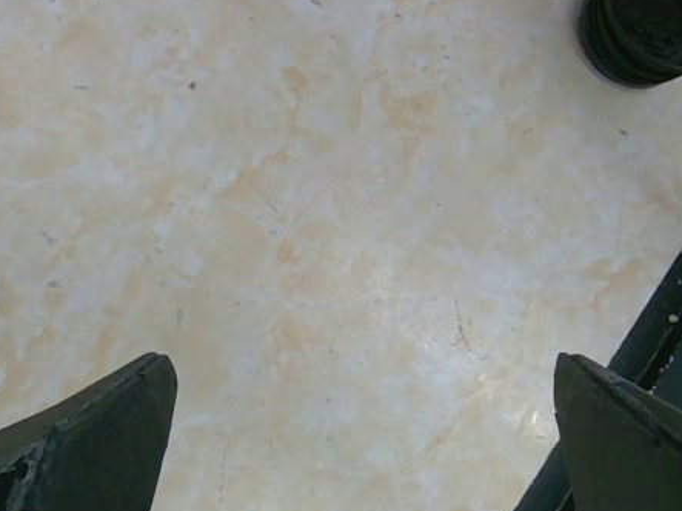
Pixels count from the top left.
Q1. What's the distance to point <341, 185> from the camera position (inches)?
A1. 16.5

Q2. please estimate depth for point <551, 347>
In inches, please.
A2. 16.9

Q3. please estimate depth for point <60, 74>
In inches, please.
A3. 15.5

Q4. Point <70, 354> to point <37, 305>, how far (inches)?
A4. 1.3

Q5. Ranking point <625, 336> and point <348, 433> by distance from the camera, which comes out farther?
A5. point <625, 336>

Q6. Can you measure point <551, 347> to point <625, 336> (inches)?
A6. 2.3

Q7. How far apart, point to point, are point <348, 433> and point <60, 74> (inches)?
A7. 10.5

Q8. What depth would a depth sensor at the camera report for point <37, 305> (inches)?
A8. 14.3

